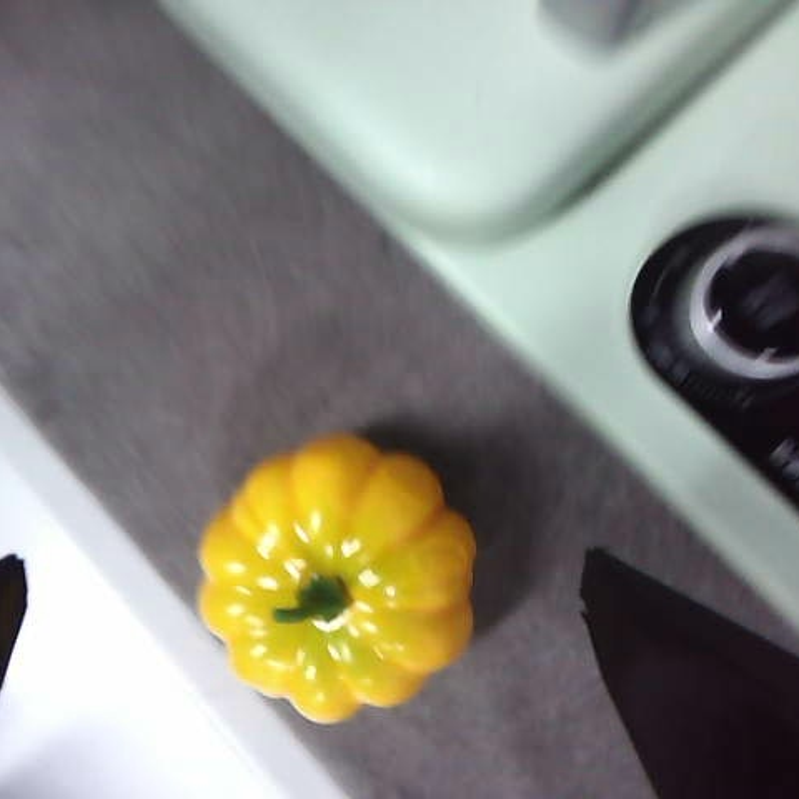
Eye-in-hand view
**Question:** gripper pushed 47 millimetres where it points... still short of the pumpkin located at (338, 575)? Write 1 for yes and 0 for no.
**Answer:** 1

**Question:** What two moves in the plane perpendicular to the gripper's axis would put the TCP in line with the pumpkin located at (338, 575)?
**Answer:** right 9 millimetres, down 52 millimetres

